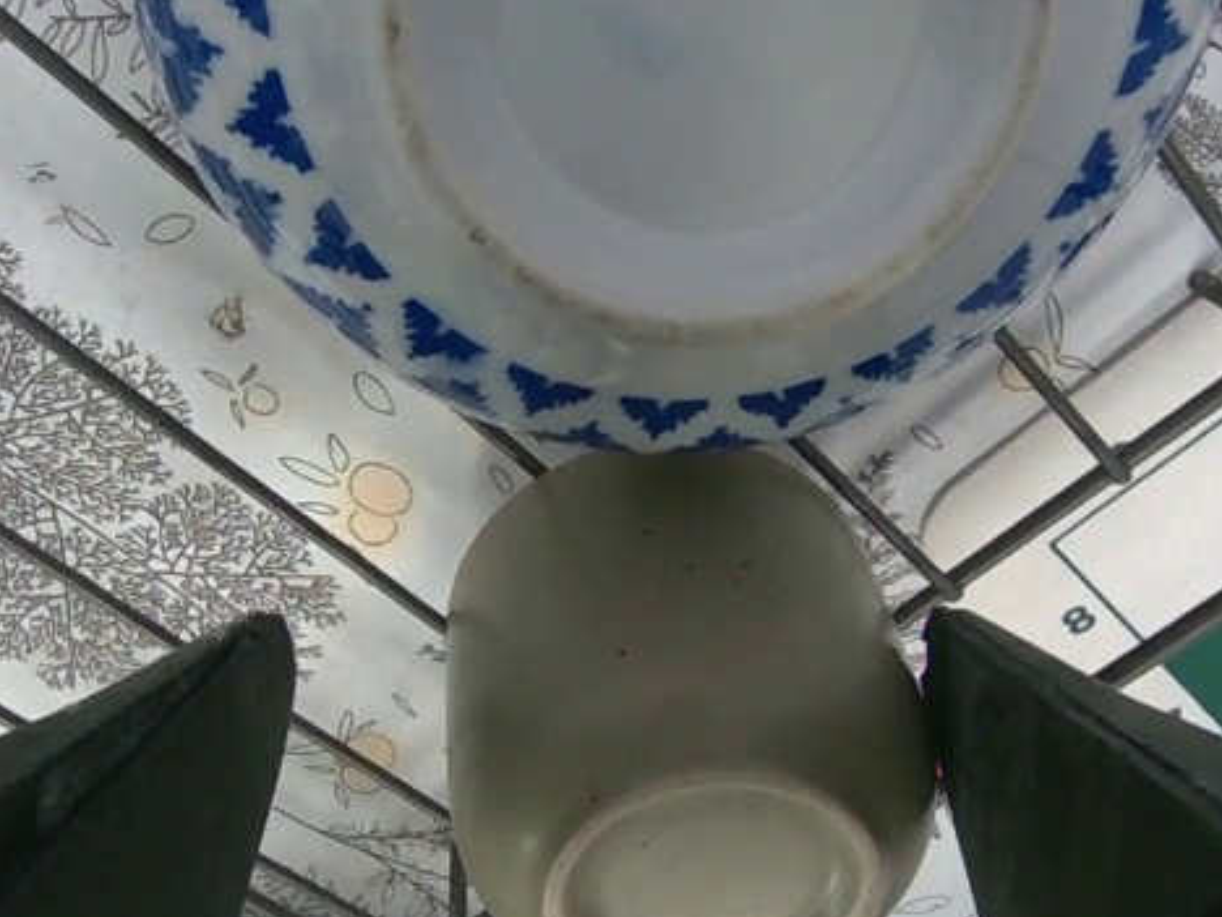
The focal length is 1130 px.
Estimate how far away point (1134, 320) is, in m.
0.181
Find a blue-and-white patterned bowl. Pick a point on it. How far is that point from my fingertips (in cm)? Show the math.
Where the fingertips would meet: pixel (604, 627), depth ≈ 14.9 cm
Blue-and-white patterned bowl: pixel (667, 124), depth ≈ 8.5 cm
Ahead = object depth - fingertip depth = 8.5 - 14.9 = -6.4 cm
Right of the fingertips ≈ 0.5 cm
Down from the fingertips ≈ -4.6 cm
Straight-line distance = √(ahead² + right² + down²) = √((-6.4)² + 0.5² + (-4.6)²) = 7.9 cm
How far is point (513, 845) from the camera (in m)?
0.125
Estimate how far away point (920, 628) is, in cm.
21.0
